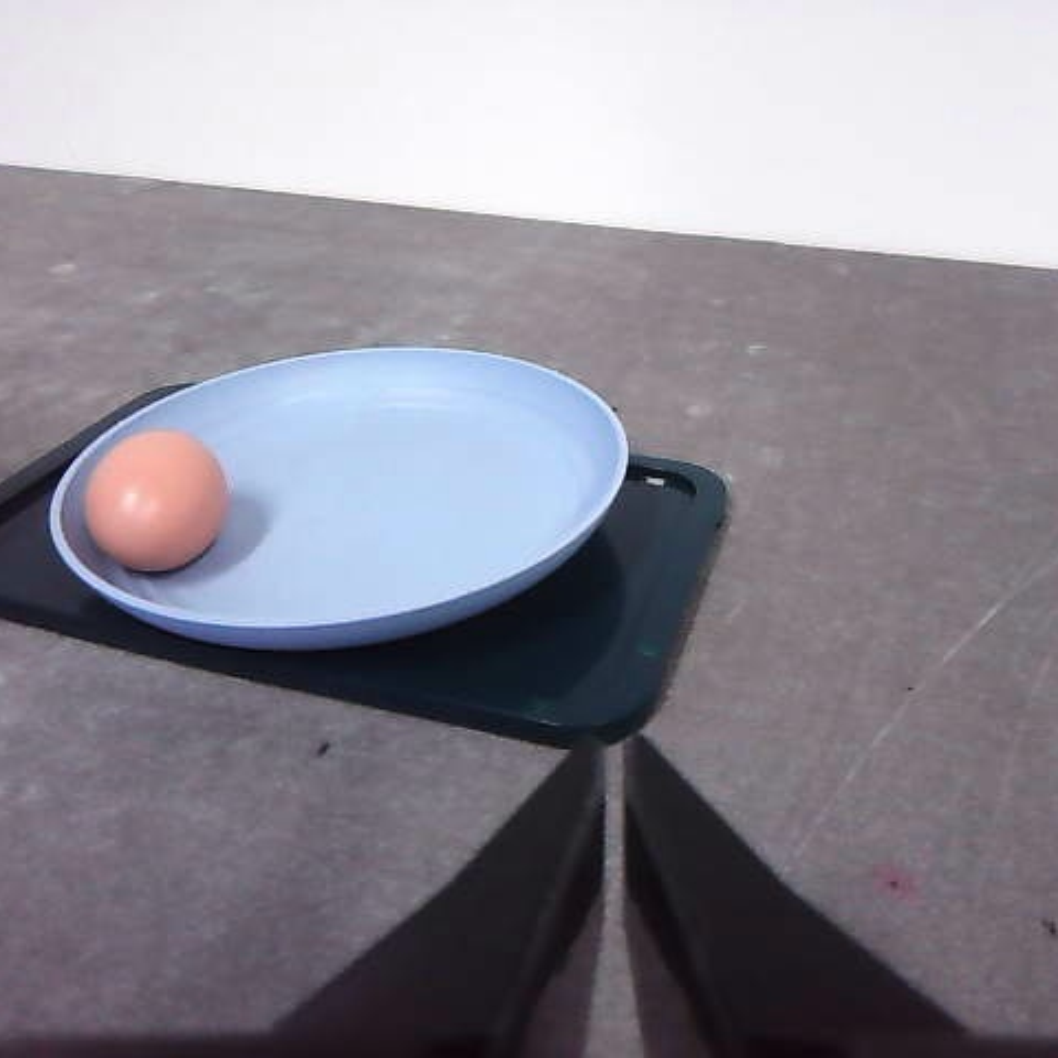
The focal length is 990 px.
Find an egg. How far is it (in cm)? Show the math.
Location: (157, 490)
Edge pixels: (106, 551), (208, 449)
Apparent span = √((208 - 106)² + (551 - 449)²) = 144 px
True span ≈ 4.8 cm
Distance = focal length × true span / apparent span = 990 × 4.8 / 144 = 33.0 cm
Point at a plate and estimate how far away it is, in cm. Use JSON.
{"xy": [411, 486], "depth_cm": 39.3}
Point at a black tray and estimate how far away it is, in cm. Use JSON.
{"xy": [558, 666], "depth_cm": 31.3}
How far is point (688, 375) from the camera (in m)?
0.52
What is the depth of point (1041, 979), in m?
0.23
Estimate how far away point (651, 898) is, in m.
0.09
